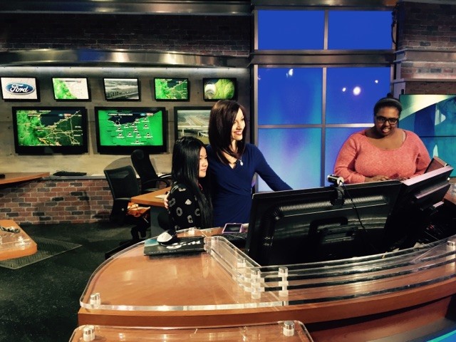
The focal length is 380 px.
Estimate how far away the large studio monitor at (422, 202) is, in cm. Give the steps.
Edges: (451, 167), (386, 250)
Actual span ≈ 43.7 cm
Apparent span = √((451 − 386)² + (250 − 167)²) = 105 px
Depth = focal length × actual span / apparent span = 380 × 43.7 / 105 = 158.2 cm
